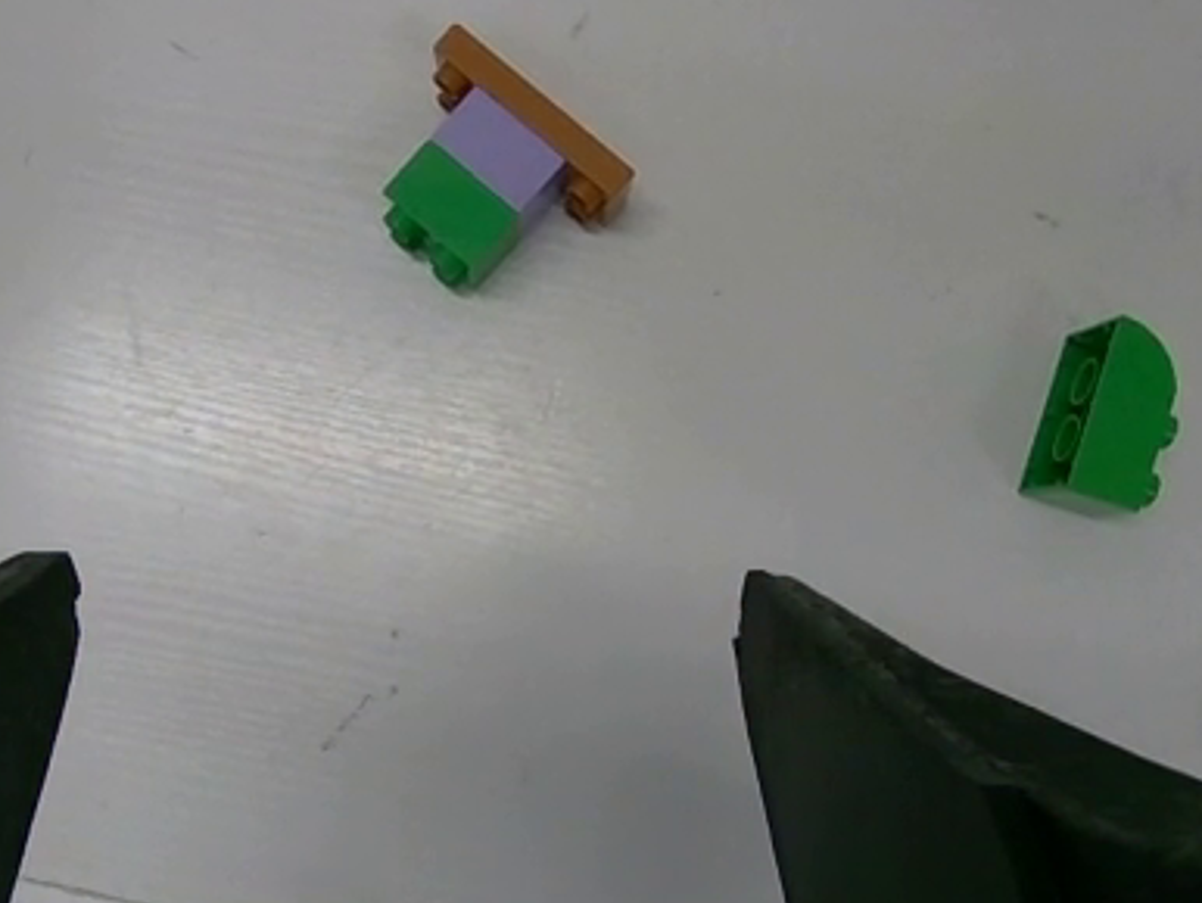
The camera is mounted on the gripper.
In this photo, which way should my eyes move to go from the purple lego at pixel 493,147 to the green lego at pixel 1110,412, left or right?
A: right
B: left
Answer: A: right
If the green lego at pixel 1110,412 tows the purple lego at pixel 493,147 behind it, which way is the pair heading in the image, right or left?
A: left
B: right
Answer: B: right
